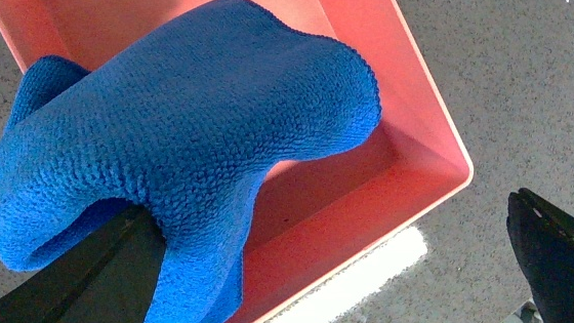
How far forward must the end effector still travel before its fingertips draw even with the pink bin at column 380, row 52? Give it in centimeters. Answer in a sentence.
The approach-axis offset between the TCP and the pink bin at column 380, row 52 is 23 cm.
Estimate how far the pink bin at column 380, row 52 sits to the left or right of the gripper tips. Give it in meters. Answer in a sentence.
Compared with the fingertips, the pink bin at column 380, row 52 sits off to the side by 0.06 m right.
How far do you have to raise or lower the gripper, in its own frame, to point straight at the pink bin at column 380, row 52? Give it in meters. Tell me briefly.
Move the gripper 0.06 m down.
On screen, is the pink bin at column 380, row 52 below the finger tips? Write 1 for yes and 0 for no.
0.
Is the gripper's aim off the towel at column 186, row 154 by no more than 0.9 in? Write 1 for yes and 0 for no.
0
